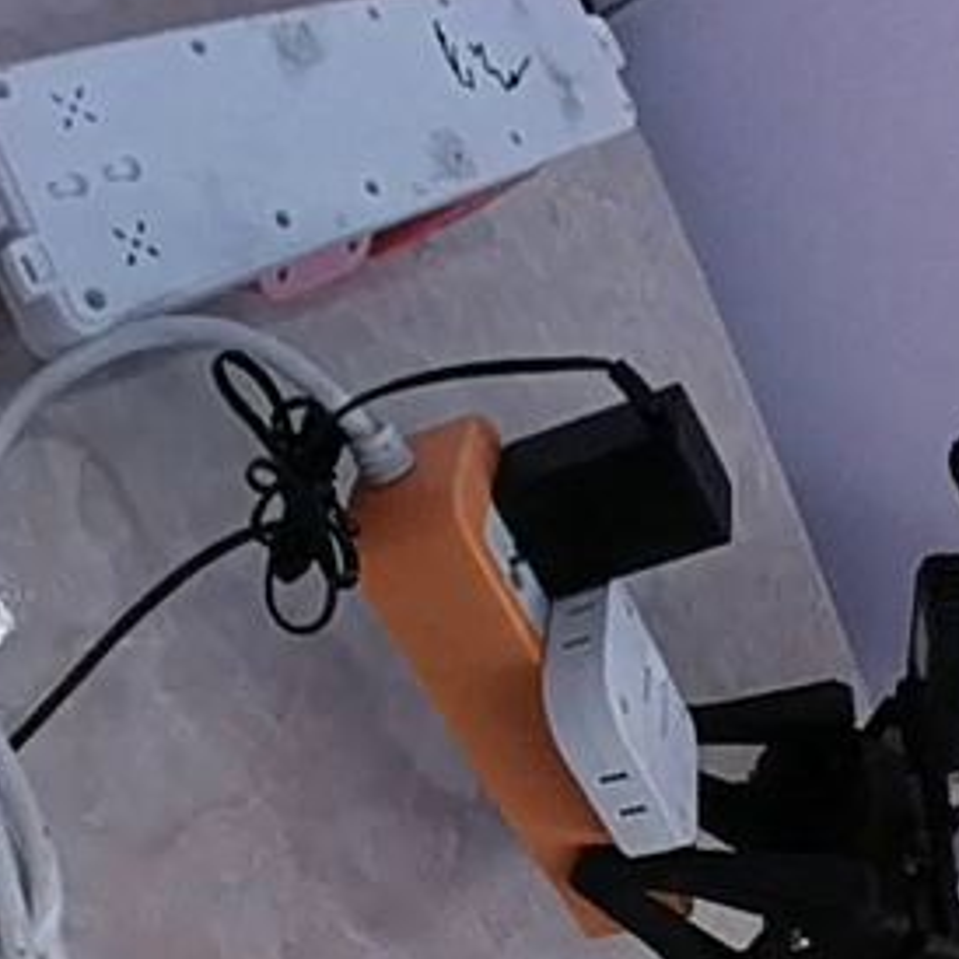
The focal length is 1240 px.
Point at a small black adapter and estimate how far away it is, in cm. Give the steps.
Pixel: (621, 491)
Edges: (509, 531), (716, 457)
Apparent span = √((716 - 509)² + (531 - 457)²) = 220 px
Actual span ≈ 5.3 cm
Depth = focal length × actual span / apparent span = 1240 × 5.3 / 220 = 29.9 cm
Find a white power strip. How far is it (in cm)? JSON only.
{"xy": [169, 169], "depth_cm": 34.4}
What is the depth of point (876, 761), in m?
0.327
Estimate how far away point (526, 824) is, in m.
0.315
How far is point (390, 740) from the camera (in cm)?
40.4
